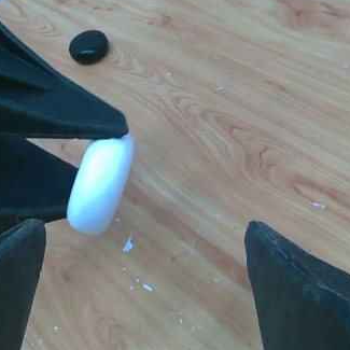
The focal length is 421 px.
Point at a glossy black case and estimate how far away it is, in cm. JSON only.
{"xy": [88, 46], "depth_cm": 49.9}
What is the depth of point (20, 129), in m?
0.162
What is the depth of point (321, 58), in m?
0.427
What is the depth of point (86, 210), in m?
0.173
